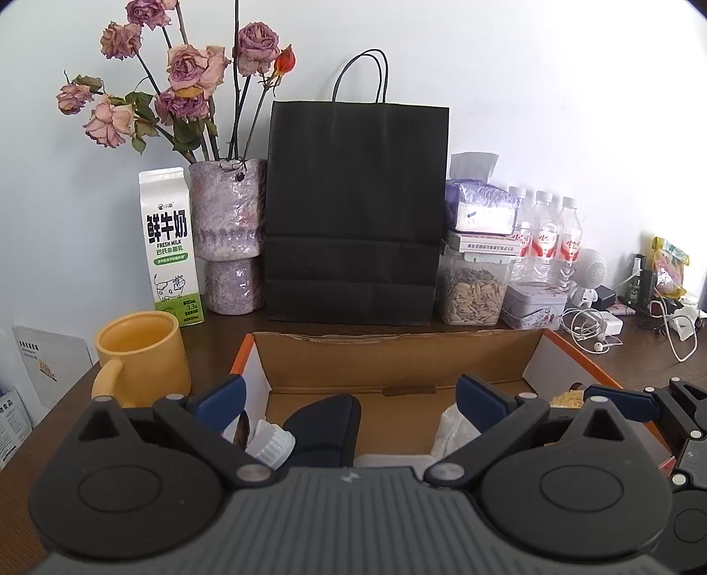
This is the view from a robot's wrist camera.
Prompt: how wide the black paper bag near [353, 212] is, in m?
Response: 0.255 m

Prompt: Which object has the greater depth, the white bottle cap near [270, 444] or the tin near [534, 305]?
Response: The tin

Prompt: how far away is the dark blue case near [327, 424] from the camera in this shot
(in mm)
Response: 227 mm

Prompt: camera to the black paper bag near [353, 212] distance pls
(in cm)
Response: 45.6 cm

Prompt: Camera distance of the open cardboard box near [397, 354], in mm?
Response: 328 mm

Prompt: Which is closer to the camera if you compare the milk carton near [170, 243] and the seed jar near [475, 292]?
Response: The milk carton

